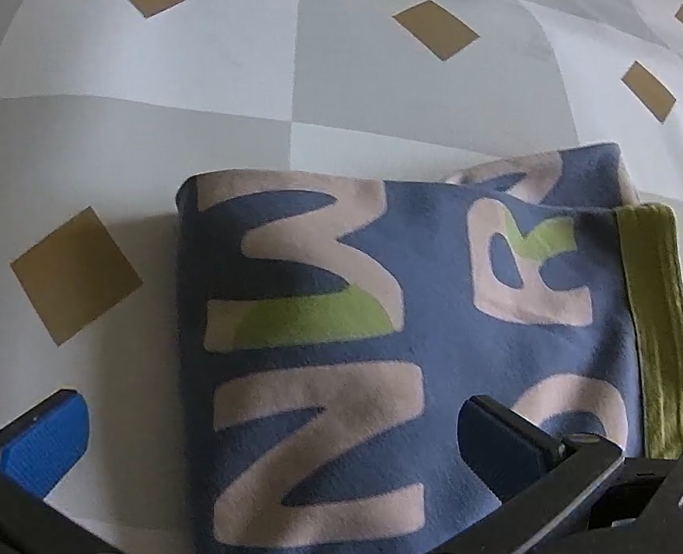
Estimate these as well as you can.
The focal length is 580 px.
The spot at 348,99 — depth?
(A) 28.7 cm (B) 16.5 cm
(A) 28.7 cm
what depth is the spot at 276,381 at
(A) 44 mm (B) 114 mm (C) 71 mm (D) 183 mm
(D) 183 mm
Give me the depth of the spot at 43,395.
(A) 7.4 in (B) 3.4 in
(A) 7.4 in
